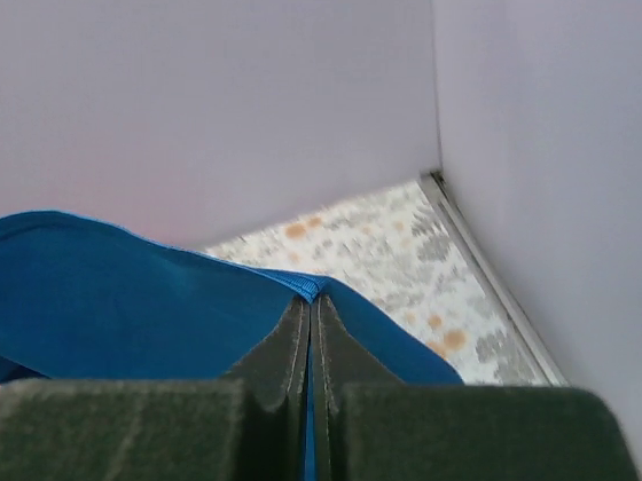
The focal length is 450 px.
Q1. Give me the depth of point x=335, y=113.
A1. 76.9cm

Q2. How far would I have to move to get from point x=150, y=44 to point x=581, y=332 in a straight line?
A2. 67.6cm

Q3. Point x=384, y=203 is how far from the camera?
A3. 85.4cm

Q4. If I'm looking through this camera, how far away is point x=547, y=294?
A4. 57.1cm

